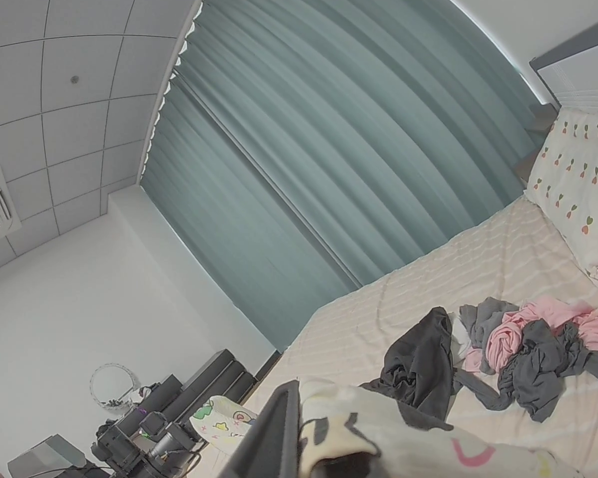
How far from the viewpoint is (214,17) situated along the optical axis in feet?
5.297

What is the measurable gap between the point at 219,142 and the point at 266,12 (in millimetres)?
1107

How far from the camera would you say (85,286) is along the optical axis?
95.67 inches

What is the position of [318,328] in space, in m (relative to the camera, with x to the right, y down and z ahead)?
(0.131, 0.579, 1.617)

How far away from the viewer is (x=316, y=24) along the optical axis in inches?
52.59

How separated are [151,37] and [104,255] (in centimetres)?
248.5

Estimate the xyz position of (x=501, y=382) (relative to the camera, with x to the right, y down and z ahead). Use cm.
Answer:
(41.0, 28.5, 39.2)

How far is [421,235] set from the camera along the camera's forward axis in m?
1.598

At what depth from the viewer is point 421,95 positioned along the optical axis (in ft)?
4.153

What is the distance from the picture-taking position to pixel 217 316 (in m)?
2.893

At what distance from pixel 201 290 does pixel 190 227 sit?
0.765 meters

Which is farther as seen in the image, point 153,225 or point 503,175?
point 153,225

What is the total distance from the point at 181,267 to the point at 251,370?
1.488 m

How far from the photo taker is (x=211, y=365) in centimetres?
258.9

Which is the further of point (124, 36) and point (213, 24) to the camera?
point (213, 24)

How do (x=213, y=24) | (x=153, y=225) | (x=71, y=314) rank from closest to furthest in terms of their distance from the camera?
1. (x=213, y=24)
2. (x=71, y=314)
3. (x=153, y=225)

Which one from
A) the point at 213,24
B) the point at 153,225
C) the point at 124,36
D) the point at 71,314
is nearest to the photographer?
the point at 124,36

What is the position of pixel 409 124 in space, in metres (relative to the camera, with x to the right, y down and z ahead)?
(0.643, -0.665, 1.364)

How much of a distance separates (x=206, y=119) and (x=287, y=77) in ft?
2.892

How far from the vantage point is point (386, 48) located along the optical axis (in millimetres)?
1231

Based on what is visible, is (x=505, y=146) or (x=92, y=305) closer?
(x=505, y=146)

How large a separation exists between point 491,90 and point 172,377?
11.213ft

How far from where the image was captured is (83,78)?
1.405m
